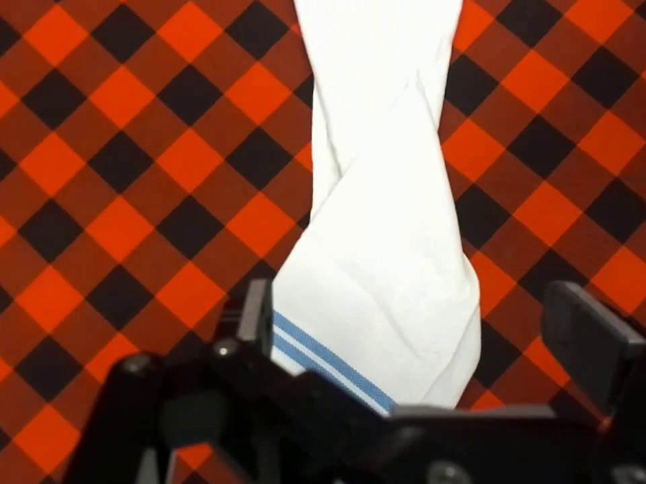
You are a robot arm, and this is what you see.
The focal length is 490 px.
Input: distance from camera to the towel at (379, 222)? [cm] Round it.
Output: 39 cm
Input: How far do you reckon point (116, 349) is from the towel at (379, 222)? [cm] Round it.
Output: 24 cm
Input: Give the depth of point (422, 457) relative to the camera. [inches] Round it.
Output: 3 in
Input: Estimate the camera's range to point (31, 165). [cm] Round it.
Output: 41 cm
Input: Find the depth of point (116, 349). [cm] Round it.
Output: 40 cm
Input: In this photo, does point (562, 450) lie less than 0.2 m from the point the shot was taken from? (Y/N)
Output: Y
